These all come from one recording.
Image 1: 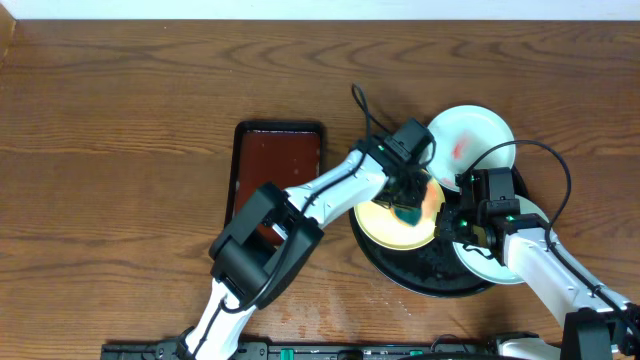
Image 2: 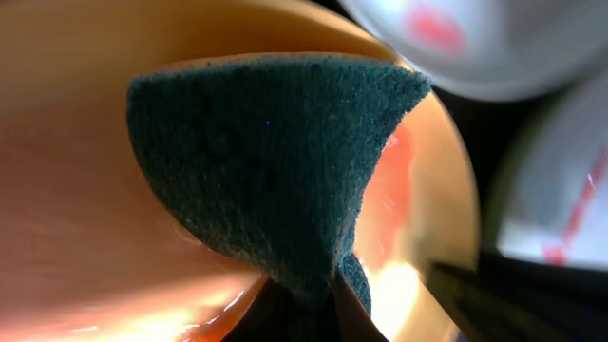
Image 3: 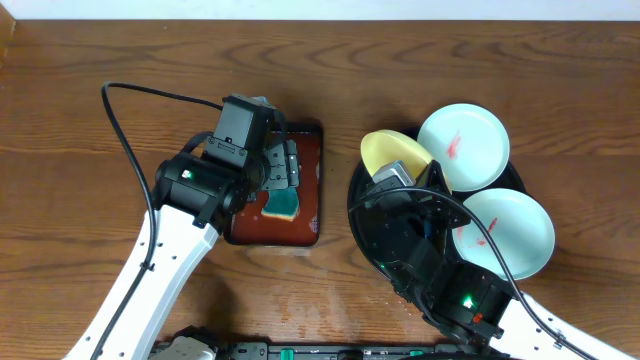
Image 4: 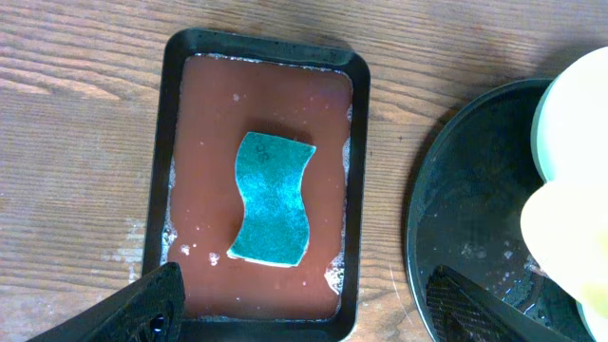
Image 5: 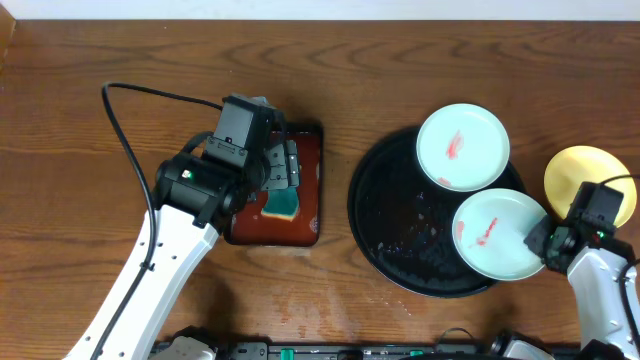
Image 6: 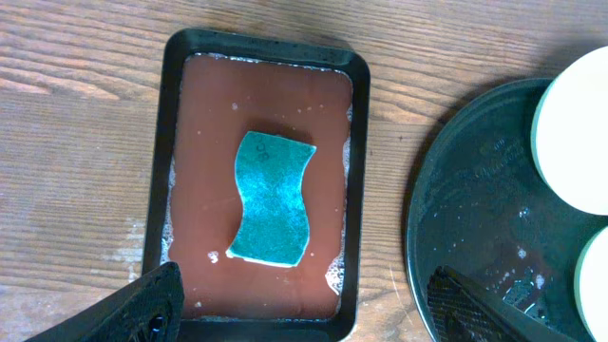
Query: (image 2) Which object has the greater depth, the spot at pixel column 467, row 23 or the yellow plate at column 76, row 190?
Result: It would be the spot at pixel column 467, row 23.
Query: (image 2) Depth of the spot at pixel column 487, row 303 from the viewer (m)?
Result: Estimated at 0.099m.
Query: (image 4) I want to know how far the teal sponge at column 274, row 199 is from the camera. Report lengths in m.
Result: Somewhere near 0.289m.
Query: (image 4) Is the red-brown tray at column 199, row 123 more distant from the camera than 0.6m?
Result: no
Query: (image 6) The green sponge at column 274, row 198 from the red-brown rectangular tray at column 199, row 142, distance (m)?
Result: Straight line: 0.090m.
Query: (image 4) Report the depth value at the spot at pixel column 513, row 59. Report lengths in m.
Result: Its depth is about 0.369m.
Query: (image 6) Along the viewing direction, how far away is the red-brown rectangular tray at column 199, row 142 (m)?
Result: The depth is 0.297m.
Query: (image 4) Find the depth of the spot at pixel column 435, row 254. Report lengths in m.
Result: The camera is 0.325m from the spot at pixel column 435, row 254.
